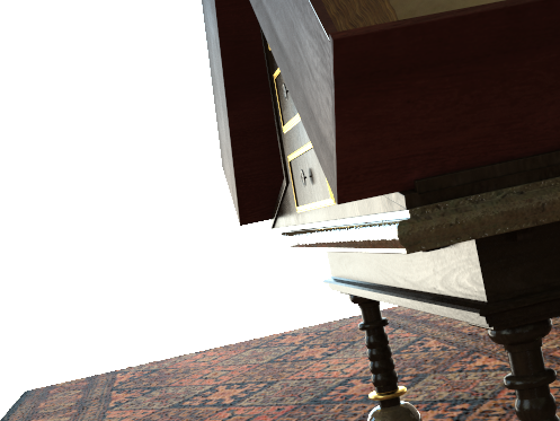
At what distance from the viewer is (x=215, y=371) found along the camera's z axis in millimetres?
8696

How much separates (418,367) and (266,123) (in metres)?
4.48

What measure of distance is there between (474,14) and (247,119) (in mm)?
1425

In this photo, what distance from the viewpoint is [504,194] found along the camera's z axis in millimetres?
1411

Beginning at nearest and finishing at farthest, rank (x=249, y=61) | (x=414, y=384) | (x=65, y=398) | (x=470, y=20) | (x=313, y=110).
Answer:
(x=470, y=20)
(x=313, y=110)
(x=249, y=61)
(x=414, y=384)
(x=65, y=398)

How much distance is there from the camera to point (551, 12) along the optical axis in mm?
1282

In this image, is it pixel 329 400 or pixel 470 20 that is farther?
pixel 329 400

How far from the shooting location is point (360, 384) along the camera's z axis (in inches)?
262

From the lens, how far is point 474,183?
4.63ft

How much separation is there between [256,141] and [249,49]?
30 cm

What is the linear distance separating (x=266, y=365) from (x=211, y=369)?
696mm

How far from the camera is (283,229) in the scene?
2.70m

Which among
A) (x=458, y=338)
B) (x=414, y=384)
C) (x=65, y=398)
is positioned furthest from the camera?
(x=65, y=398)

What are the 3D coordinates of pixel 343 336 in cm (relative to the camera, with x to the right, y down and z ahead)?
(59, 118, 924)

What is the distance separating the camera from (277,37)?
162 cm

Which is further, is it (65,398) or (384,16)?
(65,398)

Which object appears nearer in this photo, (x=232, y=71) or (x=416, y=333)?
(x=232, y=71)

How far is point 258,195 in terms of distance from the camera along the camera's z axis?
112 inches

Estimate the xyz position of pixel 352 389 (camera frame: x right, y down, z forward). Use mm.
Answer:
(474, 1176, 6498)

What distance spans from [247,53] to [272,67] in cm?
16

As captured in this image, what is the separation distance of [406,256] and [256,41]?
78 cm

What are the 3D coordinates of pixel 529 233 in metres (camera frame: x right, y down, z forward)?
(0.38, 0.03, 1.52)

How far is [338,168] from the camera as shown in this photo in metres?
1.37
